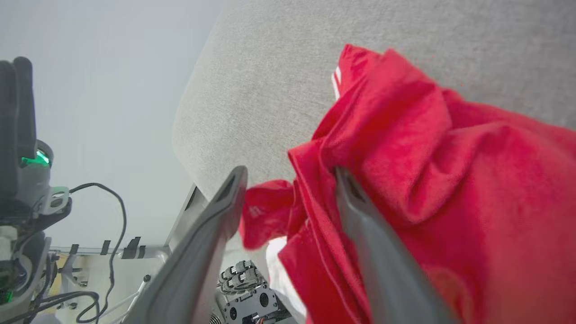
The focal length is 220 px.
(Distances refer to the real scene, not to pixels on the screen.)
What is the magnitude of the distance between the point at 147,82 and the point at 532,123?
0.76m

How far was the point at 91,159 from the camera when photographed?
666mm

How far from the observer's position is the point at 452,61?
122 millimetres

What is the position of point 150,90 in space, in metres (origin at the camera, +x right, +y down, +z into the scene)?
(-0.396, -0.199, 0.632)

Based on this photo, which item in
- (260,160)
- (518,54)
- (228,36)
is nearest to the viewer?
(518,54)

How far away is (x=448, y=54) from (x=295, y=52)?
0.14 meters

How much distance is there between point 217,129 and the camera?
0.29 meters

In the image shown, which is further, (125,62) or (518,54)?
(125,62)

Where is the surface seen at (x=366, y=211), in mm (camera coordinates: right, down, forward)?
(27, 18, 76)

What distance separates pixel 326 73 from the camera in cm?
18.5

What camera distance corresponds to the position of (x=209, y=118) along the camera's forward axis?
318 millimetres

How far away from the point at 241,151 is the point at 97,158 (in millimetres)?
691

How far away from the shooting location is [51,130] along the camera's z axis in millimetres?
569

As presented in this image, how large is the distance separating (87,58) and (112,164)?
13.02 inches

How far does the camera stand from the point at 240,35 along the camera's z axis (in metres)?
0.32

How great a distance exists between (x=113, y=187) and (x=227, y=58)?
27.96 inches

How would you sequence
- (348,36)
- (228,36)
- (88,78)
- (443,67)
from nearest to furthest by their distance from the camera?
(443,67), (348,36), (228,36), (88,78)

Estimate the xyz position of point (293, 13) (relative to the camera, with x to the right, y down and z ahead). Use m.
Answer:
(0.007, -0.161, 0.242)

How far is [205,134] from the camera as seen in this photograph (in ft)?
1.04

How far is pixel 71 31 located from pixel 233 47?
1.538 feet

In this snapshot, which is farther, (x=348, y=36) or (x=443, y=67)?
(x=348, y=36)

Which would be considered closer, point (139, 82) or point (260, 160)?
point (260, 160)

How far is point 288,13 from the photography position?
0.814 feet
